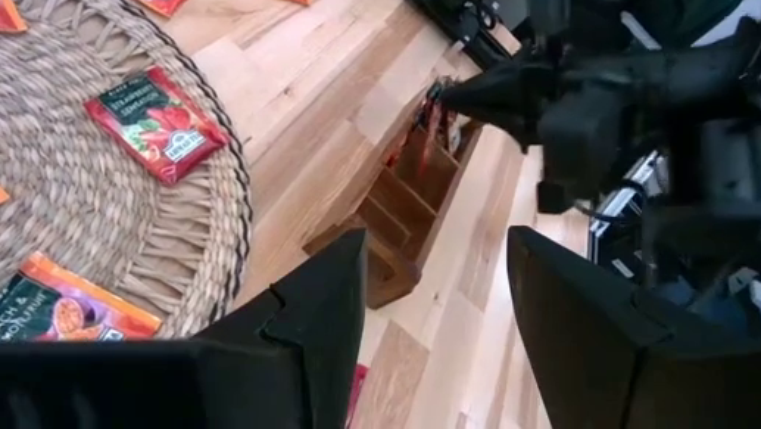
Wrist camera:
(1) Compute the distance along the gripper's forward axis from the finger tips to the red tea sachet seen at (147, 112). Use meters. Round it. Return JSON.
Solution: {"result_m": 0.22}
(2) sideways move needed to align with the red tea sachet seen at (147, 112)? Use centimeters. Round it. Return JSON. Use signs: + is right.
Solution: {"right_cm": -18}
